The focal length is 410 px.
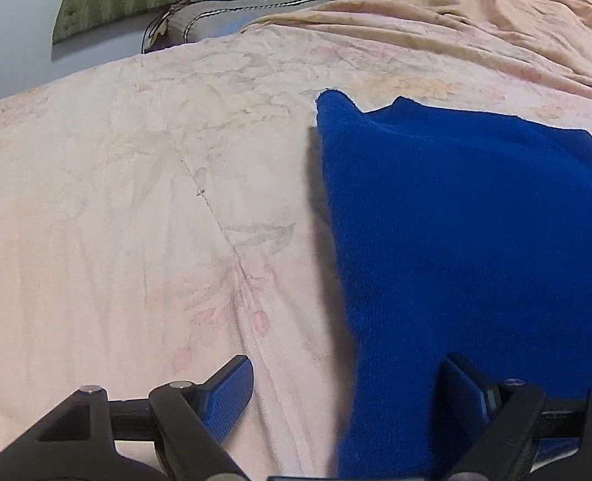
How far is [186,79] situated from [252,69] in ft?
0.267

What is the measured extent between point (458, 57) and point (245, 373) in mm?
485

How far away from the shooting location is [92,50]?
1.182 meters

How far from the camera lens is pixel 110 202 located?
0.924 feet

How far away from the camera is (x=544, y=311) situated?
0.146 meters

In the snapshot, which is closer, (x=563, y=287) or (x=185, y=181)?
(x=563, y=287)

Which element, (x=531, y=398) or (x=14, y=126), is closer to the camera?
(x=531, y=398)

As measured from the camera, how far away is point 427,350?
0.457 ft

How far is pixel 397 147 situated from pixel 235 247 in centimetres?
11.3

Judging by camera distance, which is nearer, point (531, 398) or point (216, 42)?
point (531, 398)

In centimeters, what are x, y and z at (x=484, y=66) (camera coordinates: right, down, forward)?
(22.8, -22.2, 44.3)

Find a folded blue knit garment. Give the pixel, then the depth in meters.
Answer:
(473,227), 0.181 meters

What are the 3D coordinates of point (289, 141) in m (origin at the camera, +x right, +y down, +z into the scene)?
(-0.006, -0.079, 0.324)

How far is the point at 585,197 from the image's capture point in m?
0.201

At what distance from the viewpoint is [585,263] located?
16.8 cm

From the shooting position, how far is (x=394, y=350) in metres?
0.140

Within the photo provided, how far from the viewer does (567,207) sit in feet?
0.649

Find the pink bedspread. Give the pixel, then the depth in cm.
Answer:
(105, 205), 27.9 cm

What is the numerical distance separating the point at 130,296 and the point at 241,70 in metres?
0.347
